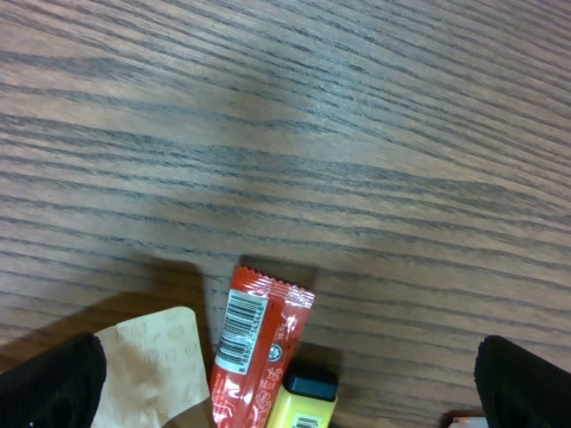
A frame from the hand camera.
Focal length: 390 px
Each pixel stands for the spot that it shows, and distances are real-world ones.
1. Judging from the image, how far is point column 512, row 245 from point column 313, row 389?
10.4 cm
2. Looking at this photo, what's the depth of point column 527, row 37?
Approximately 14.6 cm.
3. What's the camera depth reading for point column 39, row 385?
Roughly 7.3 cm.
4. What distance is point column 529, row 347 from the camera at?
Maybe 17.4 cm.
5. depth from camera for point column 313, row 389
I'd say 15.8 cm.
